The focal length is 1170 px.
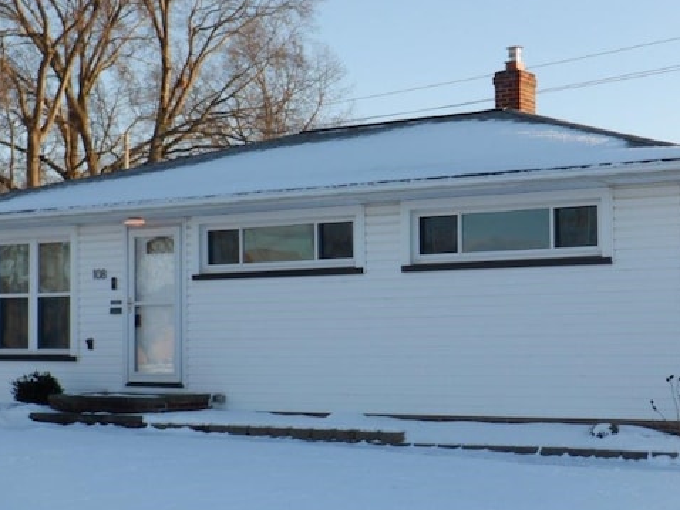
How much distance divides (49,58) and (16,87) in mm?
1299

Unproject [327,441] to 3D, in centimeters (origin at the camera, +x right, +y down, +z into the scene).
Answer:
(-13, 197, 1243)

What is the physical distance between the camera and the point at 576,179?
12102mm

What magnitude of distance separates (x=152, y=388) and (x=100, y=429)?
5.41 feet

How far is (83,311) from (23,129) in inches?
906

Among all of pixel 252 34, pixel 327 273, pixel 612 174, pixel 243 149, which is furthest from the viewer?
pixel 252 34

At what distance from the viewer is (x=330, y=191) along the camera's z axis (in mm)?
13246

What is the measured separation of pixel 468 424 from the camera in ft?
41.5

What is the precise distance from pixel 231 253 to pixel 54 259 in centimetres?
303

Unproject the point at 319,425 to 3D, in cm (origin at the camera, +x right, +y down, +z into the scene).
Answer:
(-22, 186, 1279)

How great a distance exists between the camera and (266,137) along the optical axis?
37.2 meters

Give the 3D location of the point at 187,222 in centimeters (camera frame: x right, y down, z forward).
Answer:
(-194, -42, 1495)

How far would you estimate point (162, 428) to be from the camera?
44.1ft

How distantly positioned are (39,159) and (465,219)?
961 inches

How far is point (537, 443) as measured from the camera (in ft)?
37.2

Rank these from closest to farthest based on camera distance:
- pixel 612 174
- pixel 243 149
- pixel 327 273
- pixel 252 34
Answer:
1. pixel 612 174
2. pixel 327 273
3. pixel 243 149
4. pixel 252 34

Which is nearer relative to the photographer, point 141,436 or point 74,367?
point 141,436

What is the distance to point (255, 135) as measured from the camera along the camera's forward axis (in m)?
37.4

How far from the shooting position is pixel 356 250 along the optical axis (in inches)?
537

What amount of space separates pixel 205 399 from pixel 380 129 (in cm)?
503

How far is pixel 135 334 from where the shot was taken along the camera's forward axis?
50.4 feet

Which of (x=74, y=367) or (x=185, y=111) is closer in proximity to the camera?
(x=74, y=367)

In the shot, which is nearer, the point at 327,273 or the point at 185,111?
the point at 327,273
